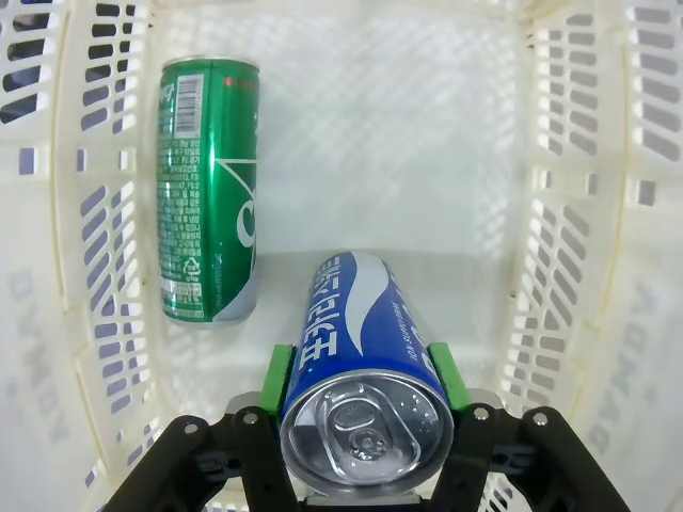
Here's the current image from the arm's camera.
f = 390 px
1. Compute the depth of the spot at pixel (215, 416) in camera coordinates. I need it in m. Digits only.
0.249
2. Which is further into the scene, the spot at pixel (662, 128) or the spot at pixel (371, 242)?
spot at pixel (371, 242)
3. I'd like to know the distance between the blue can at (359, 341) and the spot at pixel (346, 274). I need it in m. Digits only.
0.062
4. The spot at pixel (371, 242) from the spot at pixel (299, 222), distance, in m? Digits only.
0.044
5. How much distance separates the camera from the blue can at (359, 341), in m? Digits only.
0.115
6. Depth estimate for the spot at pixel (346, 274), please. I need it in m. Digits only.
0.174
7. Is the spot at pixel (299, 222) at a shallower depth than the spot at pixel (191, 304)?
no
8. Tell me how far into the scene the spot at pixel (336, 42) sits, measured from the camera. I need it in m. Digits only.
0.196
